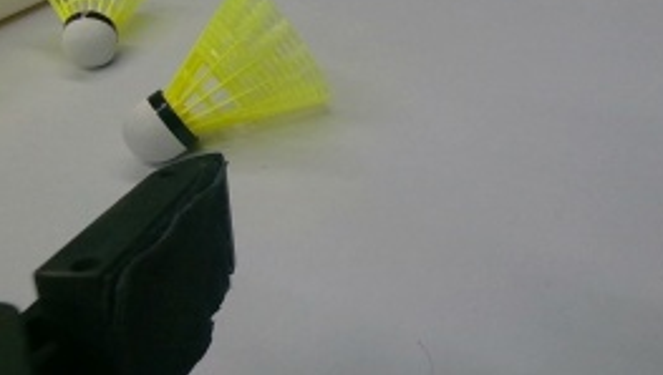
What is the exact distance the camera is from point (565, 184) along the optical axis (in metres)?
0.189

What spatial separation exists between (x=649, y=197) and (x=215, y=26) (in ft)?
0.592

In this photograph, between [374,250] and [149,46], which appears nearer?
[374,250]

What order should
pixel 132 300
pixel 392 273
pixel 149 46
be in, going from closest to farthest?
pixel 132 300 < pixel 392 273 < pixel 149 46

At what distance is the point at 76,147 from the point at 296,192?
0.375ft

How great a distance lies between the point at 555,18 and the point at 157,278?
0.274 m

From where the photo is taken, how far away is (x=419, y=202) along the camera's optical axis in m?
0.196

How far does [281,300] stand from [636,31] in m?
0.222

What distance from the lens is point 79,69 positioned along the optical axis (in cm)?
32.5

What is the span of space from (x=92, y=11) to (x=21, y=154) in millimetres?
97

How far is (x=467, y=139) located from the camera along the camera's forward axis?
0.218m

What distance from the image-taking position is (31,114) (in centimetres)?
29.5

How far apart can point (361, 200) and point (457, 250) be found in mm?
43

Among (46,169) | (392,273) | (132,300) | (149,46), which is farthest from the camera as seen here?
(149,46)

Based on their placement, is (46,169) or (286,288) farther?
(46,169)

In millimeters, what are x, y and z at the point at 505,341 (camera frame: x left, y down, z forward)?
(-48, 42, 150)

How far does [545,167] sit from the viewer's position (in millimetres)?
198

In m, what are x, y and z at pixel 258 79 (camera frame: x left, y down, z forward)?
(0.029, -0.044, 0.223)

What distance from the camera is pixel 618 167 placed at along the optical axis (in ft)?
0.624

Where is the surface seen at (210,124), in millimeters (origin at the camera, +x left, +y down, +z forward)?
(49, -27, 235)

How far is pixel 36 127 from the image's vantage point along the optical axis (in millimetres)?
284

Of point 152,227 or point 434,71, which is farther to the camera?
point 434,71

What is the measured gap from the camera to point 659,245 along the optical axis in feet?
0.530
